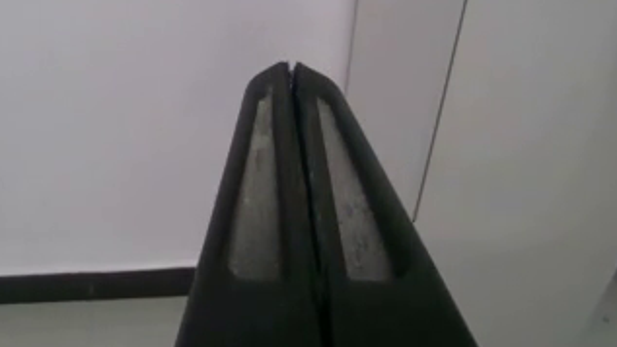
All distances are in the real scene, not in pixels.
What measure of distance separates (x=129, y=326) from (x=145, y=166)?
285 mm

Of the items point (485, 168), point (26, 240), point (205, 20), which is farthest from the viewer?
point (26, 240)

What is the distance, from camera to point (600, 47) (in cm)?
49.2

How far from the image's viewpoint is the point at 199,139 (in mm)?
816

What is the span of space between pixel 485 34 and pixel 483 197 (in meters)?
0.18

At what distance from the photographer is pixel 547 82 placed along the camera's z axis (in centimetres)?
50.5

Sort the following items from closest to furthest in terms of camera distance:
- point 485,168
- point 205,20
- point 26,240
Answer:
point 485,168 < point 205,20 < point 26,240

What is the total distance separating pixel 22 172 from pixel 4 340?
0.29 meters

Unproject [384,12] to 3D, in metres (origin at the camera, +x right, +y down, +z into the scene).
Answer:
(0.071, -0.157, 0.615)

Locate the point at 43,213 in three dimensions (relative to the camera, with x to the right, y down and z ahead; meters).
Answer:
(-0.376, 0.057, 0.856)

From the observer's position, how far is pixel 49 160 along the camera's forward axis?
2.608 ft

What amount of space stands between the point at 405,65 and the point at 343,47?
8.12 inches

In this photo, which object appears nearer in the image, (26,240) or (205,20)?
(205,20)

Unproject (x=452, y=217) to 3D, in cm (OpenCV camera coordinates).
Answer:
(12.8, 3.9, 60.1)

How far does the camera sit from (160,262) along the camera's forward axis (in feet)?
3.16

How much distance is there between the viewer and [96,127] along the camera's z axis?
2.537 ft

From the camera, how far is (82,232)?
0.90m

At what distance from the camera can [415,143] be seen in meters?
0.56

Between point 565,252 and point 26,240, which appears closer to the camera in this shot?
point 565,252

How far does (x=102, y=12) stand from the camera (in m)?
0.67

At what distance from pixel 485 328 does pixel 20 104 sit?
1.999 feet

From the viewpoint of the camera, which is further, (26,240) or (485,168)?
(26,240)

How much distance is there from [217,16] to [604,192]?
1.423 feet
